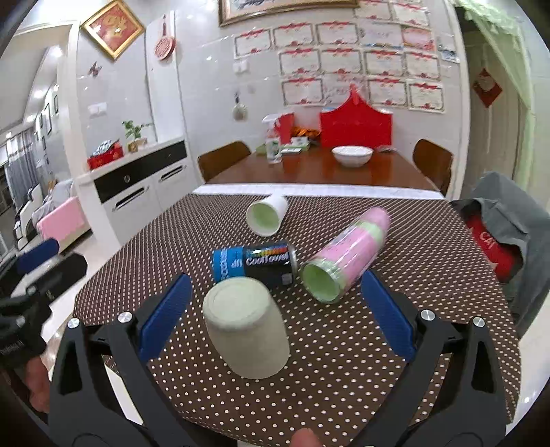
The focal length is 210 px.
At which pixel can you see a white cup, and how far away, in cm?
(266, 214), 43.1 cm

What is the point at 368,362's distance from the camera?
0.179 metres

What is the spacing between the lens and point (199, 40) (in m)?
1.143

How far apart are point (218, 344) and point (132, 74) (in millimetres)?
2020

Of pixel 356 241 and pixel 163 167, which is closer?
pixel 356 241

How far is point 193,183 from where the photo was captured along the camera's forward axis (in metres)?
1.726

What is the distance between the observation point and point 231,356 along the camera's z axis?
15.9cm

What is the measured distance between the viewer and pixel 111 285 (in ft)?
1.037

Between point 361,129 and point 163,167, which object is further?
point 163,167

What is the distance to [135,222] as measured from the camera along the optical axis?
1.152 meters

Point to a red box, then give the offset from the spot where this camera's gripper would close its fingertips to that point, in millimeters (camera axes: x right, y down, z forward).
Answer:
(355, 125), offset (431, -509, 898)

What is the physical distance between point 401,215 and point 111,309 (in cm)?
63.2

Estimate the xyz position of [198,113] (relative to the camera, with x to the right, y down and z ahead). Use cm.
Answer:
(-61.3, -77.4, 146.1)

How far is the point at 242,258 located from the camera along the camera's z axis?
0.280 m

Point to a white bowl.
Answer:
(352,154)

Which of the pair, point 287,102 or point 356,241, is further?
point 287,102

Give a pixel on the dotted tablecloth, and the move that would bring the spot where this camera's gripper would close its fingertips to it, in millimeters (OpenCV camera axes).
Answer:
(343,371), offset (73, 138, 47)

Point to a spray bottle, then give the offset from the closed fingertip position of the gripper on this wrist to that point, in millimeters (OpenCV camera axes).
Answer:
(273, 146), offset (-15, -327, 779)

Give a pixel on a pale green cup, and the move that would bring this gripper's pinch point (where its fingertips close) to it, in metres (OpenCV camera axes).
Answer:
[246, 330], offset (-0.024, 0.054, 0.015)

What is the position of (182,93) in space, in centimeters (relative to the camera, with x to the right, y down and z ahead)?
(-76.1, -96.6, 140.3)

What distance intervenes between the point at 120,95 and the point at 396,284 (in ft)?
6.431

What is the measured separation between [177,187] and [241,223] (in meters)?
1.279

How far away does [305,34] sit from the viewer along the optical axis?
0.987 m
